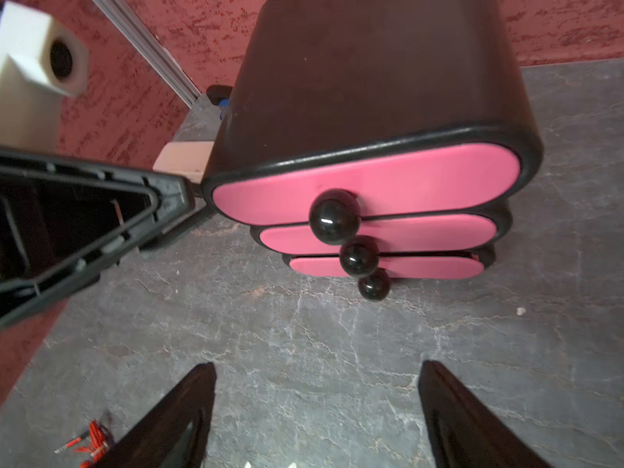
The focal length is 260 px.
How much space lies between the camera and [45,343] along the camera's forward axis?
0.47 meters

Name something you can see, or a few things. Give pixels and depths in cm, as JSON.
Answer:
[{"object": "top knob", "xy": [334, 217], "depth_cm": 14.2}, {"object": "drawer", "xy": [369, 80], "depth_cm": 14.0}]

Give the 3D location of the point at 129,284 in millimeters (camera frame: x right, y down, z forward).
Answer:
(-307, 78, 445)

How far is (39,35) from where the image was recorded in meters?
0.13

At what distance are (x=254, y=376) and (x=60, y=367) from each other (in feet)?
1.20

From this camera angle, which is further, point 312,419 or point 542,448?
point 312,419

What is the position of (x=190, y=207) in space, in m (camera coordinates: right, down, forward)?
(-0.055, -0.011, 0.118)

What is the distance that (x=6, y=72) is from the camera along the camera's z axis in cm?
12.9

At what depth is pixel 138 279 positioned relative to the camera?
440 mm

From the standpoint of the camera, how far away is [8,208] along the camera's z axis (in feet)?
0.33

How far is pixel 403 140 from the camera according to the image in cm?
11.8

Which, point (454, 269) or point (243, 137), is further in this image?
point (454, 269)

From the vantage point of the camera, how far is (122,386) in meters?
0.36

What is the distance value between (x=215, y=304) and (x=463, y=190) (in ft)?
1.06

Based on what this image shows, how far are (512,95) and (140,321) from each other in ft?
1.58

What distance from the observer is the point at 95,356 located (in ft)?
1.33

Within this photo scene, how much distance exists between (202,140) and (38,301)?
50.3 cm

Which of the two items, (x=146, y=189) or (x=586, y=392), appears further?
(x=586, y=392)
